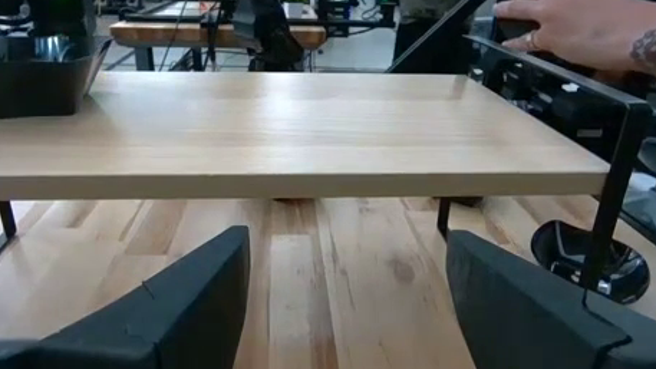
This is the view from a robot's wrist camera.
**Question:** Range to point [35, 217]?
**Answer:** Approx. 43.7 centimeters

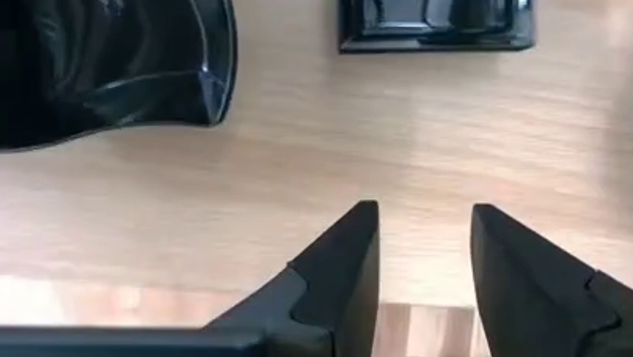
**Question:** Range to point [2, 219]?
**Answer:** Approx. 19.2 centimeters

